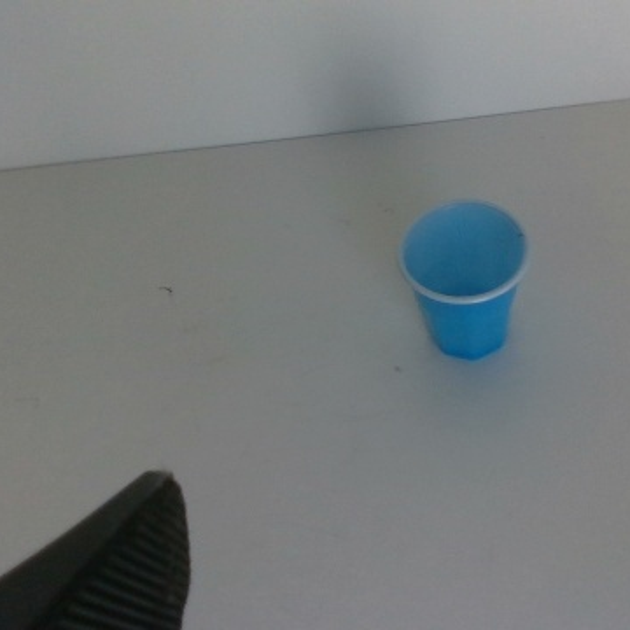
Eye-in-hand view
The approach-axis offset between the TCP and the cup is 33.8 cm.
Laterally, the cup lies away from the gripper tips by 3.9 cm to the right.
